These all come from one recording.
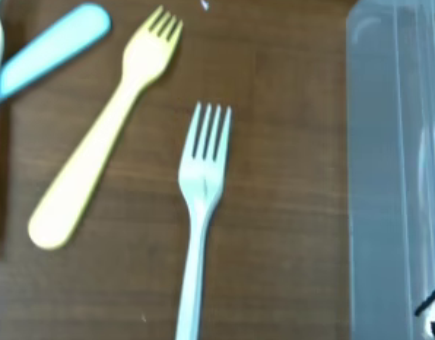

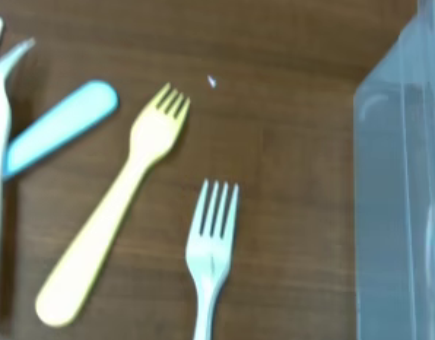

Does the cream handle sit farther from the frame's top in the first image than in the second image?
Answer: No.
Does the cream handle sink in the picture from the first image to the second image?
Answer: Yes.
